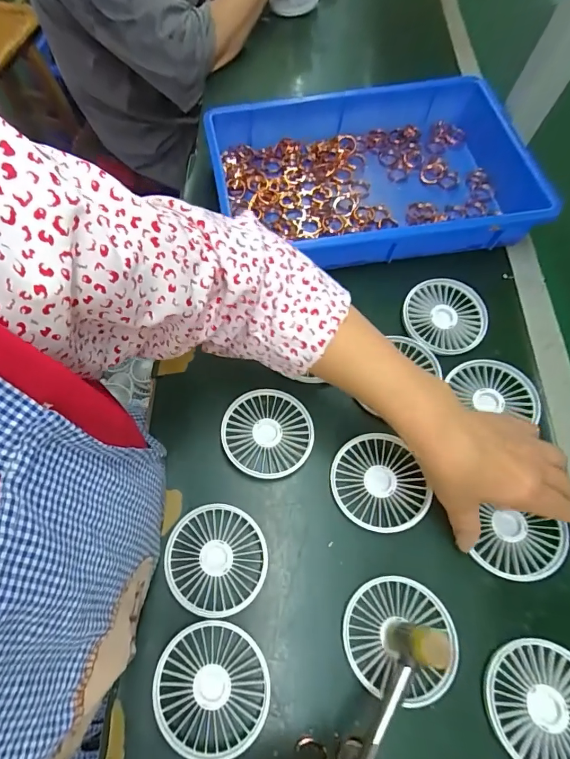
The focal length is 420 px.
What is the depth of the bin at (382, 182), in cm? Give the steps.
Opposite edges: (217, 204), (537, 164)
True size ≈ 40.3 cm
Size in pixels = sqrt((537 - 217)^2 + (204 - 164)^2) = 322 px
Depth = focal length * true size / size in pixels = 420 * 40.3 / 322 = 52.6 cm
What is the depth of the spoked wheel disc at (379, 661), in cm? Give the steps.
Opposite edges: (405, 577), (405, 708)
True size ≈ 10.6 cm
Size in pixels = 708 - 577 = 131 px
Depth = focal length * true size / size in pixels = 420 * 10.6 / 131 = 34.0 cm
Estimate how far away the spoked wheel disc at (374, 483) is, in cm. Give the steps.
Opposite edges: (330, 488), (429, 488)
True size ≈ 9.3 cm
Size in pixels = 429 - 330 = 99 px
Depth = focal length * true size / size in pixels = 420 * 9.3 / 99 = 39.5 cm
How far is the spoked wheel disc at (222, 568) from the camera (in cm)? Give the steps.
Opposite edges: (215, 503), (215, 619)
True size ≈ 10.2 cm
Size in pixels = 619 - 503 = 116 px
Depth = focal length * true size / size in pixels = 420 * 10.2 / 116 = 36.9 cm
